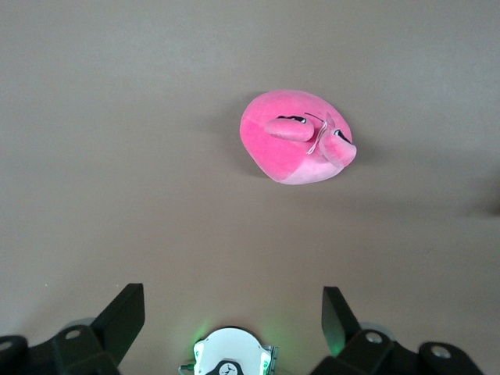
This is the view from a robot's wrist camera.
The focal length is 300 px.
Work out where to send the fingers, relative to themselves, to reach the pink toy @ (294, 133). Right 6.2 centimetres, then up 11.5 centimetres, then forward 22.5 centimetres
